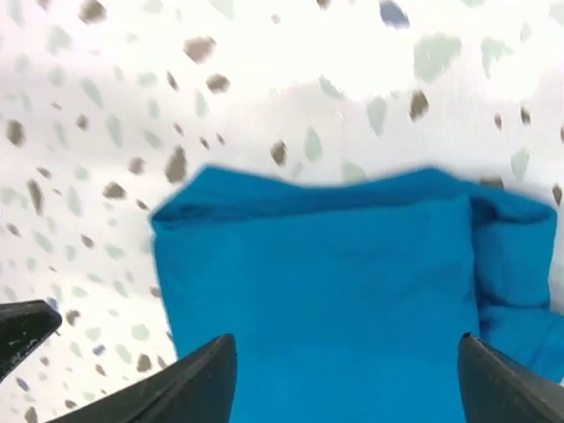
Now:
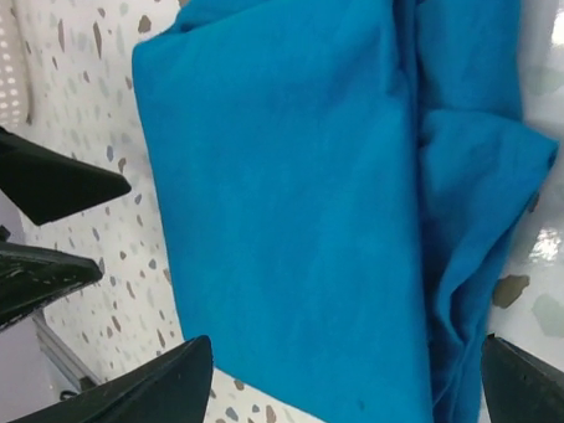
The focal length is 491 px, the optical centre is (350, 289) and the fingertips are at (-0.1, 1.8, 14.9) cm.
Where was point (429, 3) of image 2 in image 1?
[483, 232]
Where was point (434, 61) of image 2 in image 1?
[491, 272]
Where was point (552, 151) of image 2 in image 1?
out of view
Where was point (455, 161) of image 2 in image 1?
[514, 342]
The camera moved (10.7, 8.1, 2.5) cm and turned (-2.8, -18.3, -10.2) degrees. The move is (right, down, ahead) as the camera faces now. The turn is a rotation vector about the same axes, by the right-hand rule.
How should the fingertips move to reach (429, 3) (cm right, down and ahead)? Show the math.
In image 1: (483, 232)
Lens distortion: small
Corrected for the turn = (483, 232) rotated by (2.8, 18.3, 10.2) degrees = (688, 241)
Disparity in x = 688 − 429 = 259 px
Pixels from centre = 688 − 350 = 338 px
Depth = (focal length × move right − pixels from centre × move ahead) / disparity = (491 × 10.7 − 338 × 2.5) / 259 = (5253.7 − 845) / 259 = 4408.7 / 259 = 17.0 cm
Right of the camera ≈ 2.8 cm
Down from the camera ≈ -10.1 cm
Offset = (right, down, depth) − fingertips = (2.8, -10.1, 17.0) − (-0.1, 1.8, 14.9) = (2.9, -11.9, 2.1) cm
Between the fingers? no
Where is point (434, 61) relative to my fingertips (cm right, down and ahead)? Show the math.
In image 1: (491, 272)
Lens distortion: small
Corrected for the turn = (491, 272) rotated by (2.8, 18.3, 10.2) degrees = (688, 288)
Disparity in x = 688 − 434 = 254 px
Pixels from centre = 688 − 350 = 338 px
Depth = (focal length × move right − pixels from centre × move ahead) / disparity = (491 × 10.7 − 338 × 2.5) / 254 = (5253.7 − 845) / 254 = 4408.7 / 254 = 17.4 cm
Right of the camera = (x − centre x) × depth / focal length = (434 − 350) × 17.4 / 491 = 3.0 cm
Down from the camera = (y − centre y) × depth / focal length = (61 − 289) × 17.4 / 491 = -8.1 cm
Offset = (right, down, depth) − fingertips = (3.0, -8.1, 17.4) − (-0.1, 1.8, 14.9) = (3.1, -9.9, 2.5) cm
Between the fingers? no
